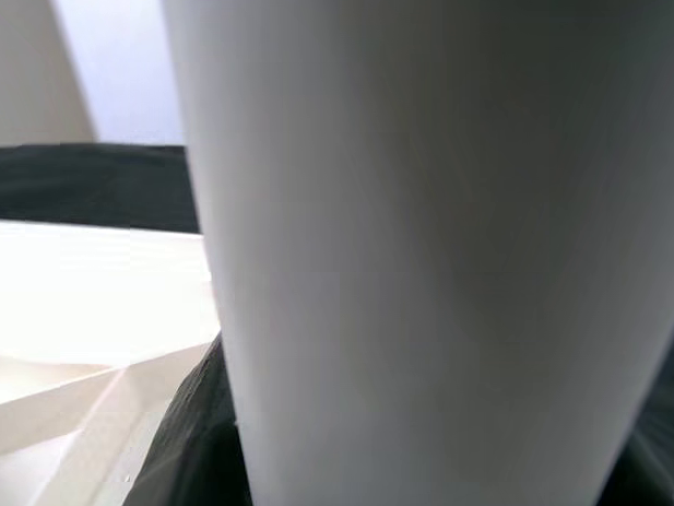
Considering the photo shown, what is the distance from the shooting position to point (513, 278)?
0.045 meters

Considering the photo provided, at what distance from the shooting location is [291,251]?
5.0 centimetres

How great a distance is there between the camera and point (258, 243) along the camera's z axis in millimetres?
52

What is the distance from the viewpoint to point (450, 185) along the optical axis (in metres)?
0.042

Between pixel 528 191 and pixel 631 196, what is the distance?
0.011 metres

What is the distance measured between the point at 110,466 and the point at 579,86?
233mm

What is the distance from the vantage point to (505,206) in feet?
0.139

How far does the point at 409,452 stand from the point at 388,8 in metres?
0.051

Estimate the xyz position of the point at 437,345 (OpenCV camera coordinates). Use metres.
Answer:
(0.011, 0.010, 0.049)

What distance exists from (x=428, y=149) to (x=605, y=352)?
32 mm

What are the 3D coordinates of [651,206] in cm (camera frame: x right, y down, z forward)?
(3.2, -0.5, 4.5)

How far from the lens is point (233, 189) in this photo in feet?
0.171

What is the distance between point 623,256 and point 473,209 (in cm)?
1.7

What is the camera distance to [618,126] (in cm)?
4.0

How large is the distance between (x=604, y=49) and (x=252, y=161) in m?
0.035

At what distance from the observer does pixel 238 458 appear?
64mm

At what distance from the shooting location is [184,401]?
0.067m

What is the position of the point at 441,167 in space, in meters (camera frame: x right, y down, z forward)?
(0.010, -0.008, 0.041)
